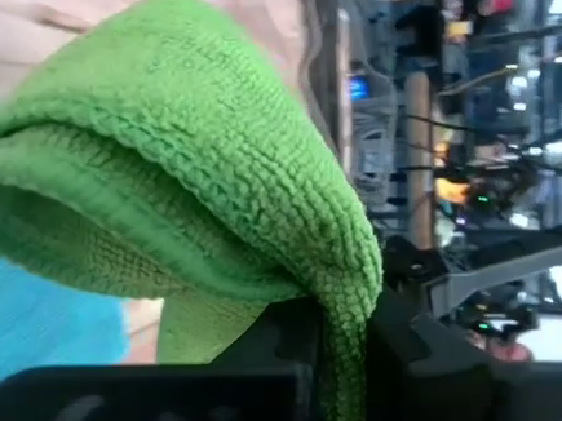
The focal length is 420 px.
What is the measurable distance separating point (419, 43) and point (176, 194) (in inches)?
133.71

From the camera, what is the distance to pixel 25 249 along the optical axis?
11.2cm

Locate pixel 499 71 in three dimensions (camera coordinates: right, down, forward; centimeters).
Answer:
(159.9, -101.7, 301.0)

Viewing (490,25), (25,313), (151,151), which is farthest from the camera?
(490,25)

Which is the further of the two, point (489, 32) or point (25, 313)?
point (489, 32)

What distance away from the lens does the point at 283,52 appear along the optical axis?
469 millimetres

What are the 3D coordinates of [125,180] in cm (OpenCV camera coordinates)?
(-2.9, -0.6, 7.7)

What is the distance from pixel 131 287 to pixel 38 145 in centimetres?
6.1

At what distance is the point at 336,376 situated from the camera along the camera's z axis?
79mm

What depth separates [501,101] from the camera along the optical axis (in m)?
3.038

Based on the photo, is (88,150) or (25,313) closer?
(88,150)

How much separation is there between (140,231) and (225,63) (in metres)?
0.039

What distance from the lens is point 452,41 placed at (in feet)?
9.981

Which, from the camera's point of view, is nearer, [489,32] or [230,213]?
[230,213]

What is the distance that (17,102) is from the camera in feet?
0.257

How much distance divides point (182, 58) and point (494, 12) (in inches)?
139.70

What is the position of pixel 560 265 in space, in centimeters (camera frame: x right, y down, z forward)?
(34.2, 6.7, 50.3)

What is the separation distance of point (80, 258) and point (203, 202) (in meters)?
0.064

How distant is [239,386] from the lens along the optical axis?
0.035 metres

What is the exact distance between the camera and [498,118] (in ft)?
10.054

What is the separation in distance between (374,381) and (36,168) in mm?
69

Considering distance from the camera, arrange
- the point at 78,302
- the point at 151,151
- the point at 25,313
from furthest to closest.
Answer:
the point at 78,302 → the point at 25,313 → the point at 151,151

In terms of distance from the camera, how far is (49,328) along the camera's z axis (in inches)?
7.47
